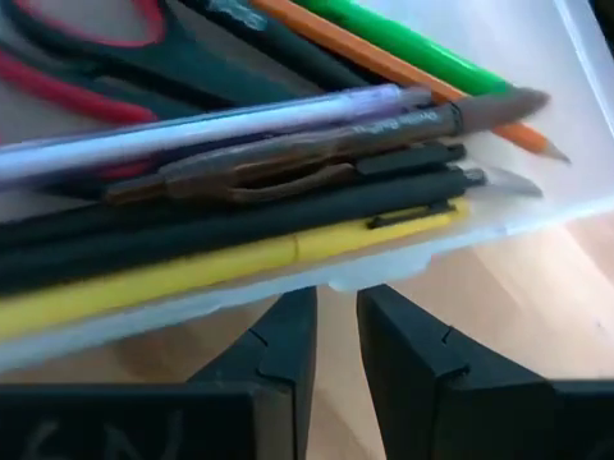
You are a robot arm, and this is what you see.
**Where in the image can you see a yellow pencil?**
column 206, row 276

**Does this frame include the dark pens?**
yep

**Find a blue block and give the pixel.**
blue block not found

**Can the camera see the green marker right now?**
yep

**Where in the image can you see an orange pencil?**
column 389, row 60

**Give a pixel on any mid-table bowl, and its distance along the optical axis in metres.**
mid-table bowl not found

